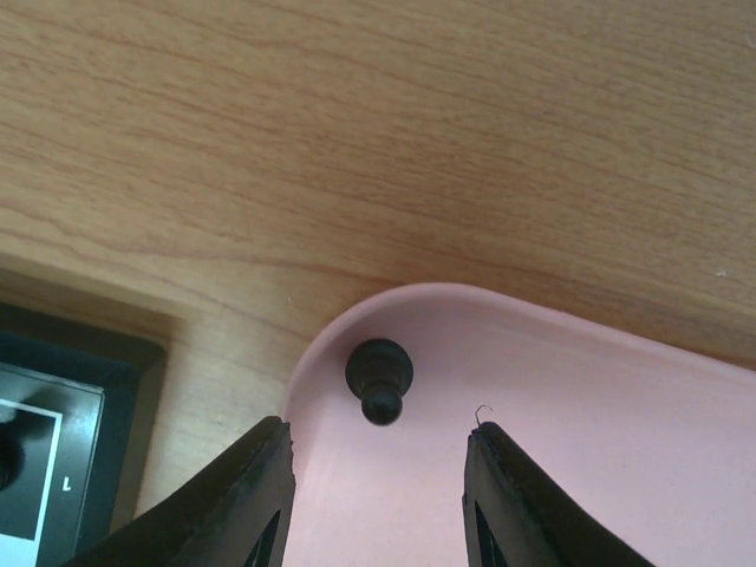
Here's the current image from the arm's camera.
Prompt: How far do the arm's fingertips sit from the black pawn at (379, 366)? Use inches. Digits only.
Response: 0.7

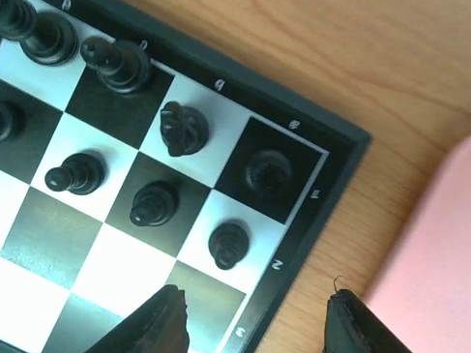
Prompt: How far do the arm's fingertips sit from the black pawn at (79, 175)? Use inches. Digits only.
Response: 3.1

